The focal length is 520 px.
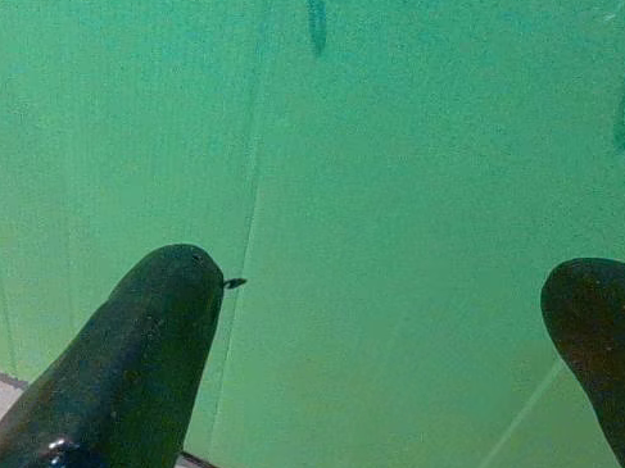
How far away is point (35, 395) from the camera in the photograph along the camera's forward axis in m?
0.062

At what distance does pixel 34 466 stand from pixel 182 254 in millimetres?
42

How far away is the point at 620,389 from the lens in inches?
3.00

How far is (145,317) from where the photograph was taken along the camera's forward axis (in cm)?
7.1

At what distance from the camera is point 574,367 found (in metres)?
0.090

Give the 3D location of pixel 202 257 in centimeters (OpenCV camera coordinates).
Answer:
(-2.0, 0.4, 9.5)

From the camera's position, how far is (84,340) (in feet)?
0.226

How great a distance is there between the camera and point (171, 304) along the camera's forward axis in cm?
7.6

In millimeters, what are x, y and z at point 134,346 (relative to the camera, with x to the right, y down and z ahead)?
(-22, 14, 66)

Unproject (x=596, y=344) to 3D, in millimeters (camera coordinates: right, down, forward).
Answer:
(46, 18, 82)

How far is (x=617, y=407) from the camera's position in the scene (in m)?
0.077

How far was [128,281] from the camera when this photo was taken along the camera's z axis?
8.1 cm

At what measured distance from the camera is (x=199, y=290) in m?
0.087
